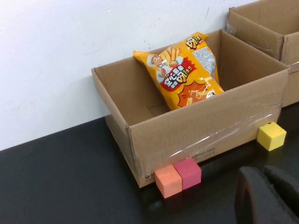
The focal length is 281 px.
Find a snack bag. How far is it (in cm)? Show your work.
Pixel: (184, 74)
Opposite edges: (153, 80), (216, 61)
Apparent size = sqrt((216 - 153)^2 + (80 - 61)^2) = 66 px
Real size: about 13.5 cm
Depth = focal length * real size / apparent size = 281 * 13.5 / 66 = 57.5 cm
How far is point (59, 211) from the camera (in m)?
0.493
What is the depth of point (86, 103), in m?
0.656
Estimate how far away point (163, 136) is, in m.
0.454
